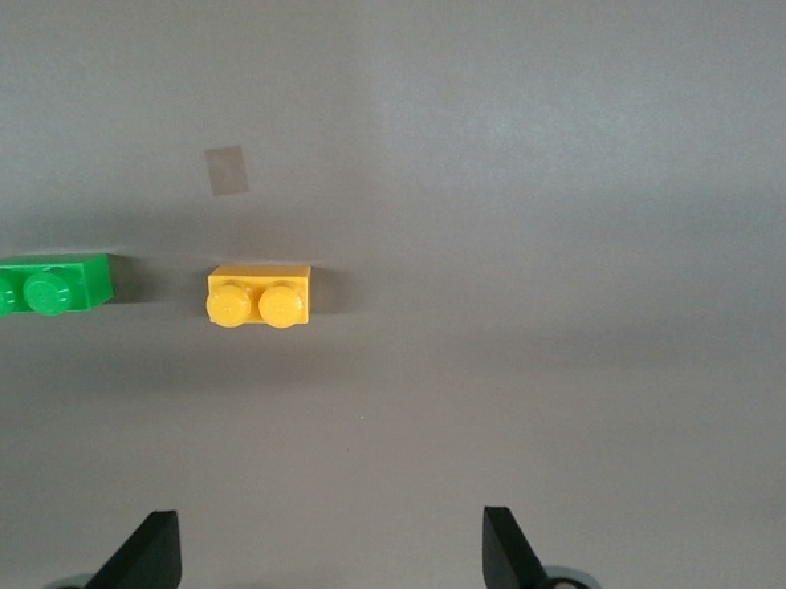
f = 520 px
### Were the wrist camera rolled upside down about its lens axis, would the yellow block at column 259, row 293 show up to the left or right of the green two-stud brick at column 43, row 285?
left

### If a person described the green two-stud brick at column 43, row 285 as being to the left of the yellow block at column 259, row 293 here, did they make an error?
no

